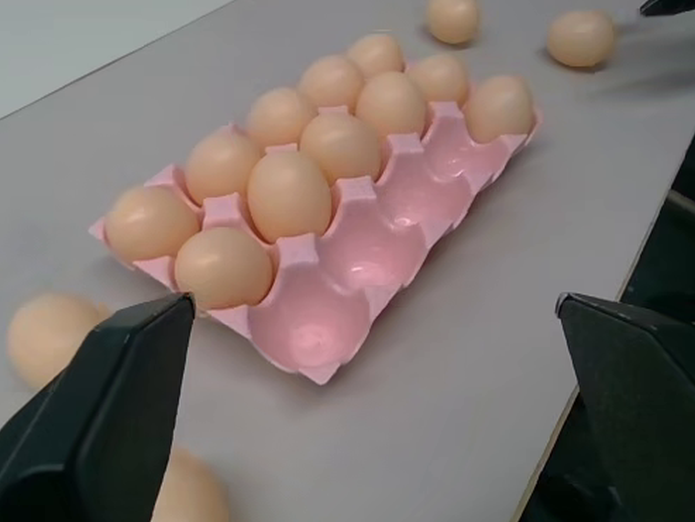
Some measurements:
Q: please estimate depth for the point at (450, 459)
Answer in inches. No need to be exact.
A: It's 8 inches away.
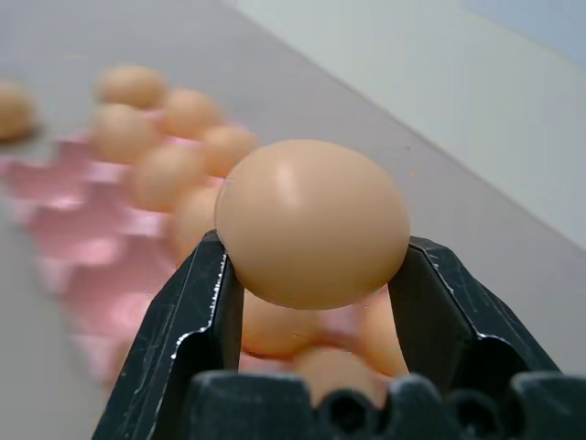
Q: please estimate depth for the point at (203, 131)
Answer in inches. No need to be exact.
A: It's 10 inches away.
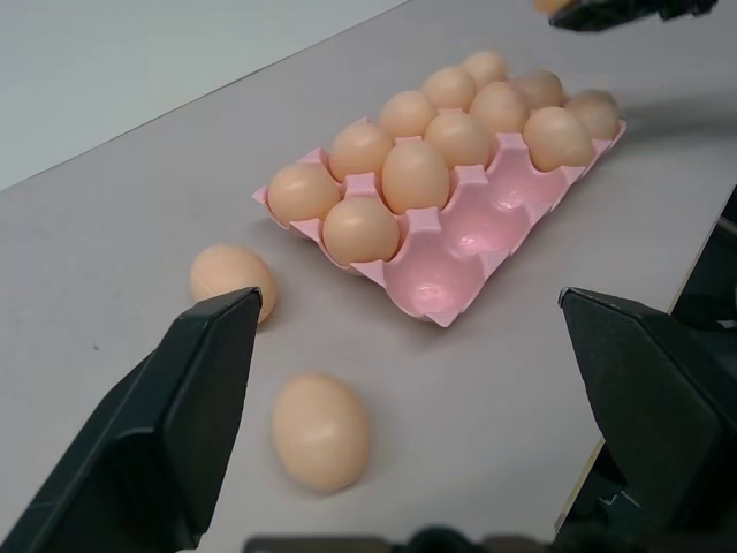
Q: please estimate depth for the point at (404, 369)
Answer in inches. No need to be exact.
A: It's 9 inches away.
